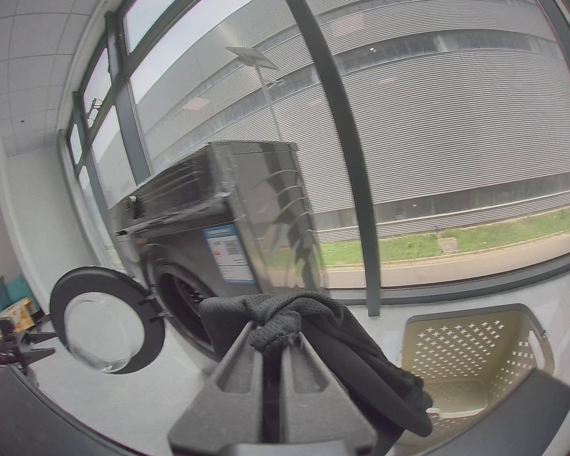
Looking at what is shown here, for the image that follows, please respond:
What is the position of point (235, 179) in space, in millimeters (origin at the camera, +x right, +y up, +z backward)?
(-78, 76, -286)

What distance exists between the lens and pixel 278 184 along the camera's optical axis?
0.423 metres

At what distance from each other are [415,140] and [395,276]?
638 mm

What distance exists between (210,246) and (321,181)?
63.8 cm

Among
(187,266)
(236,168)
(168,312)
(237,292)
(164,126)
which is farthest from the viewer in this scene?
(164,126)

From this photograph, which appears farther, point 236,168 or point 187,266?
point 187,266

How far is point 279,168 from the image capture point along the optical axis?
44.3cm

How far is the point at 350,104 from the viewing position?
64.7cm

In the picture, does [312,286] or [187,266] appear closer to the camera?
[187,266]

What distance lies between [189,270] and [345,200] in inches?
26.79

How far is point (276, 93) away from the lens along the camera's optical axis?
0.756m

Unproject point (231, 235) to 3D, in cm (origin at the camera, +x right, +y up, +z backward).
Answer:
(-8.5, -1.2, -29.3)

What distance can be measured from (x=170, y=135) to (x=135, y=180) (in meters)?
0.491

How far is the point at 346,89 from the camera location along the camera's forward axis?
0.625m

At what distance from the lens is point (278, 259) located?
1.248 ft

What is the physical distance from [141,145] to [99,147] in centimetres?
121.1

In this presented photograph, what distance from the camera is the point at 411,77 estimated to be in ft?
1.724

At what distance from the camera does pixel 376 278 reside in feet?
2.569

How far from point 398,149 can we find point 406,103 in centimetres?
18.2

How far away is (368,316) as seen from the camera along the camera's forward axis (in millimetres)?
874

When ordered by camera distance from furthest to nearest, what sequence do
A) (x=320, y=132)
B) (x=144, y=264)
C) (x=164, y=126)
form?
(x=164, y=126), (x=320, y=132), (x=144, y=264)

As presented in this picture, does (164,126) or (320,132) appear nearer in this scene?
(320,132)

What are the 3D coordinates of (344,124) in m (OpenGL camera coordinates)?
(0.220, 0.367, -0.617)
